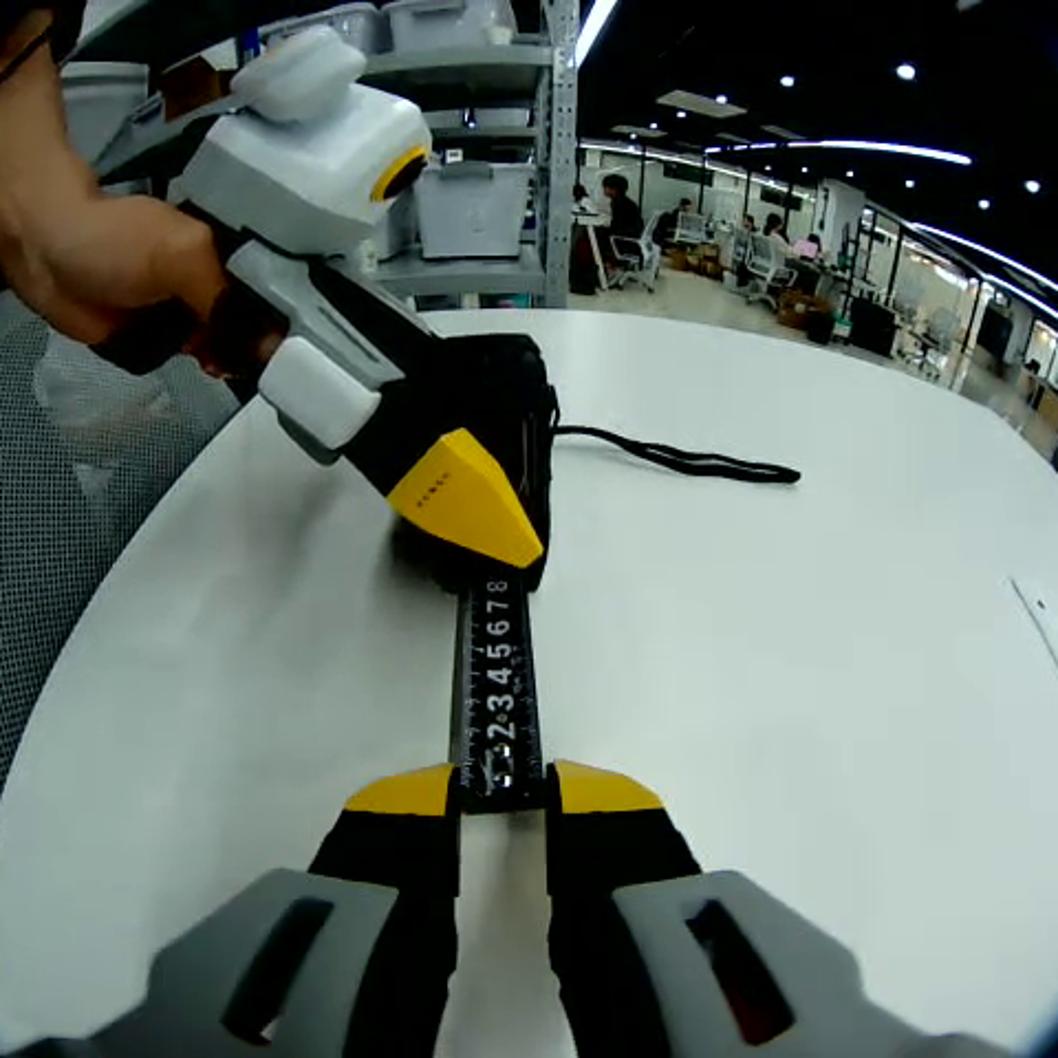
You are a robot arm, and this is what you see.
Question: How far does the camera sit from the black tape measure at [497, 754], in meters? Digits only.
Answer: 0.117

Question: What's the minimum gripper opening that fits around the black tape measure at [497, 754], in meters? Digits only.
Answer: 0.024

